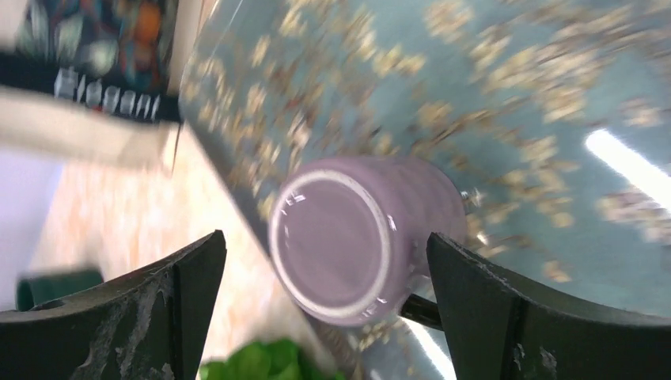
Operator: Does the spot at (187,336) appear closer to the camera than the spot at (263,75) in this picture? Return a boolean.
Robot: True
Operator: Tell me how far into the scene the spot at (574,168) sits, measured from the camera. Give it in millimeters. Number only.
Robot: 178
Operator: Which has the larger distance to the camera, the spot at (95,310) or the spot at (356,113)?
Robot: spot at (356,113)
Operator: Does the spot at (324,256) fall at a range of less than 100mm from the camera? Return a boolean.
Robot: False
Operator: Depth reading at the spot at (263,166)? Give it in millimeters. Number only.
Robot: 309
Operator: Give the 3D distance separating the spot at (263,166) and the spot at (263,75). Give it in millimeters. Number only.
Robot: 81
